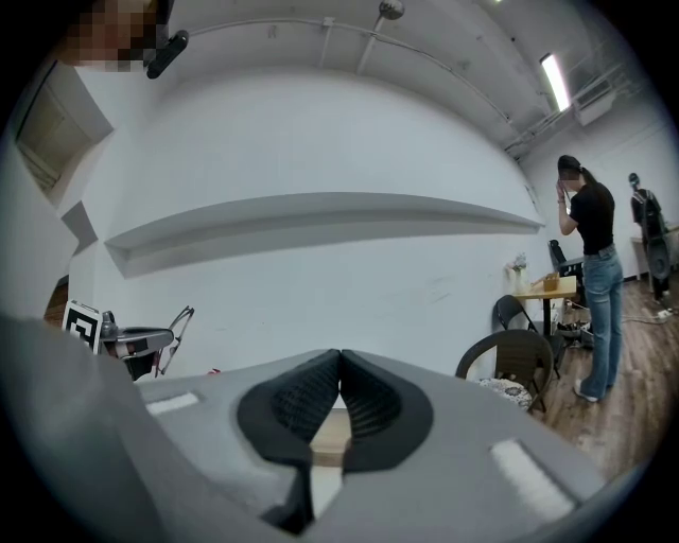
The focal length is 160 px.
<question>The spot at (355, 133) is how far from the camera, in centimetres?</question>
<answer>70.0</answer>
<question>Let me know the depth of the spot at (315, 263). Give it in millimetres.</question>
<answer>682</answer>
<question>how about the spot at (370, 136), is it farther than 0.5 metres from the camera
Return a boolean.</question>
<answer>true</answer>
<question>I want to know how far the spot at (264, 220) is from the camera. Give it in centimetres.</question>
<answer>65.5</answer>
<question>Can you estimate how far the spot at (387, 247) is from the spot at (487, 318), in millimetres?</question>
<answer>999</answer>
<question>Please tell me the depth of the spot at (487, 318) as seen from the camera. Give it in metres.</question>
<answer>0.928</answer>
